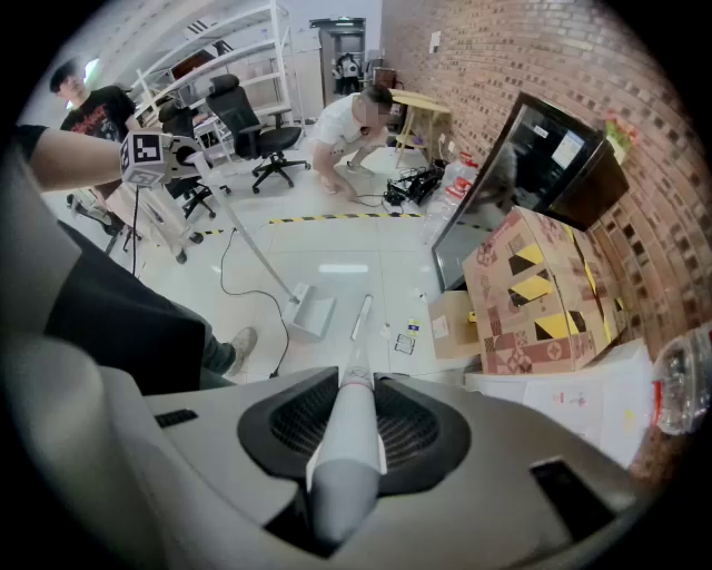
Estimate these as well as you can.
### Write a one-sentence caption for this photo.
A fisheye view of a cluttered room with people, office chairs, cardboard boxes and a long-handled dustpan on a tiled floor.

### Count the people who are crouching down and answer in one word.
One

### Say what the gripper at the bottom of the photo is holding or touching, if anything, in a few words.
A grey and white rod-like object

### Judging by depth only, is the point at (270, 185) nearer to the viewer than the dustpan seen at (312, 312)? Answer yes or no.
No

